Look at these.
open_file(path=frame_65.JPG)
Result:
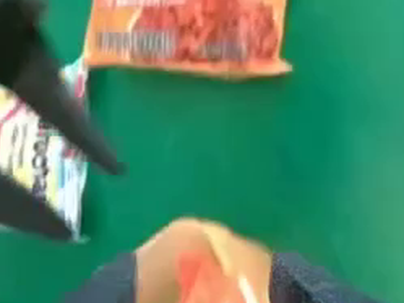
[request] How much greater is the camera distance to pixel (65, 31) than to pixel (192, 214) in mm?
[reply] 98
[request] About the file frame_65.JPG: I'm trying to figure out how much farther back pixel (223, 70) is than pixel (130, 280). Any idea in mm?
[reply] 225
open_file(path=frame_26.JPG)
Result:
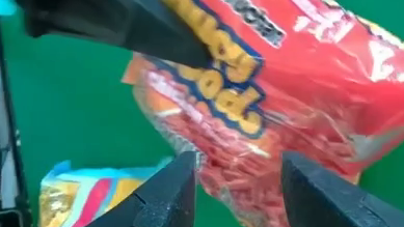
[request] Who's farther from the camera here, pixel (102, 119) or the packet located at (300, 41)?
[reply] pixel (102, 119)
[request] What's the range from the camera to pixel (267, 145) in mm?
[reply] 132
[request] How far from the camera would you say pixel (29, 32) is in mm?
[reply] 144
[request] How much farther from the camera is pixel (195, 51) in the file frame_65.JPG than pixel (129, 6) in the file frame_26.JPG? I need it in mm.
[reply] 189
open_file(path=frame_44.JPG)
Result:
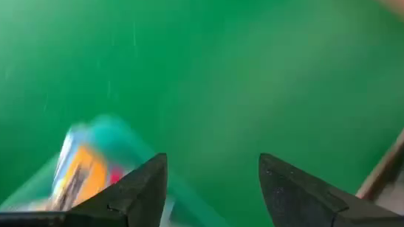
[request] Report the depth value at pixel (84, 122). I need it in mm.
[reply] 289
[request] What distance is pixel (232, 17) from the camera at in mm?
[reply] 341
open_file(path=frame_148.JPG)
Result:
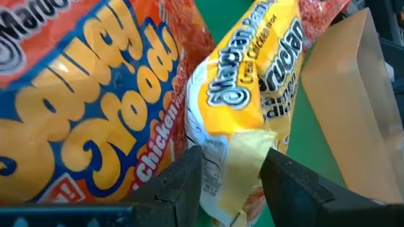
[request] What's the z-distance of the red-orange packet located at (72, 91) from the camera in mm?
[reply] 68
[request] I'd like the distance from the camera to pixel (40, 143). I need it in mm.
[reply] 62
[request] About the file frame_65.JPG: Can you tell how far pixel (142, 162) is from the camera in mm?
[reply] 367
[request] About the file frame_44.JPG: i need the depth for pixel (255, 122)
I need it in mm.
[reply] 313
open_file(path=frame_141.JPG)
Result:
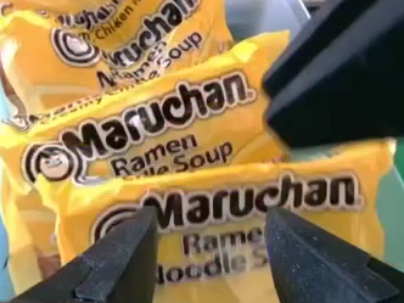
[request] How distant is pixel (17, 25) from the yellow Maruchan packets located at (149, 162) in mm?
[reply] 86
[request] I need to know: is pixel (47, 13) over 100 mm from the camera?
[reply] yes
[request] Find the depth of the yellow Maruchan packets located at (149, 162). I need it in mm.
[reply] 155
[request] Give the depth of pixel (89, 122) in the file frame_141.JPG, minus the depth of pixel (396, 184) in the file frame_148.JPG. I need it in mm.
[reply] -150
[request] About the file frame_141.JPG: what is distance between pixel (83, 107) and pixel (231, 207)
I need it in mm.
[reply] 70
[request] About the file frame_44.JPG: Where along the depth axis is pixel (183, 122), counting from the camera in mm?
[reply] 302
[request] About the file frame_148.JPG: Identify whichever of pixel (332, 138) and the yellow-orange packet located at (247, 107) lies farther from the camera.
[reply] pixel (332, 138)
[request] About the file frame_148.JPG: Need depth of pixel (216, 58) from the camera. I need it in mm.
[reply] 113
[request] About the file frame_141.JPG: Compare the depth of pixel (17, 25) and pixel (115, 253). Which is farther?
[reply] pixel (17, 25)
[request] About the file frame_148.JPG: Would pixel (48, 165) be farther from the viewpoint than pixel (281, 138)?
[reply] no
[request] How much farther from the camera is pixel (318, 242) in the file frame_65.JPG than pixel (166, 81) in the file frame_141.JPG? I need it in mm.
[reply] 130
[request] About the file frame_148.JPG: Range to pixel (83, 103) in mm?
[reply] 71
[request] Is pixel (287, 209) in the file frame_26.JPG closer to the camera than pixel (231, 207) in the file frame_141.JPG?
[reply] yes
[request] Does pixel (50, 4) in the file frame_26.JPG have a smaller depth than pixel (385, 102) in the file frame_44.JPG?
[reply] yes
